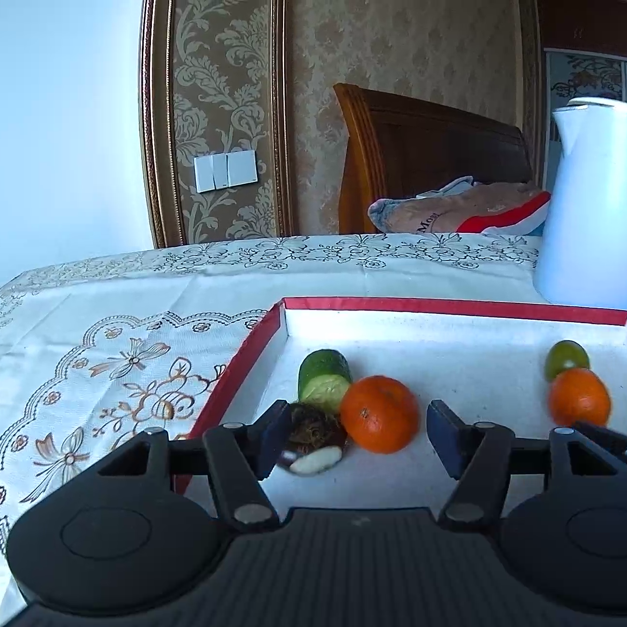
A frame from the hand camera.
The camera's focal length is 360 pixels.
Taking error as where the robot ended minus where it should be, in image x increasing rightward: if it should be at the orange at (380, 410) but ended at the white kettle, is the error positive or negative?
positive

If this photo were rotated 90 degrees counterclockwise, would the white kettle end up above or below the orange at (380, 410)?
above

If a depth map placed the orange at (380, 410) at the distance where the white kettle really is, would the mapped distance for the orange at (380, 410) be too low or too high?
too high

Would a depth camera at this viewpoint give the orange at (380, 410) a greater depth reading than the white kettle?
no

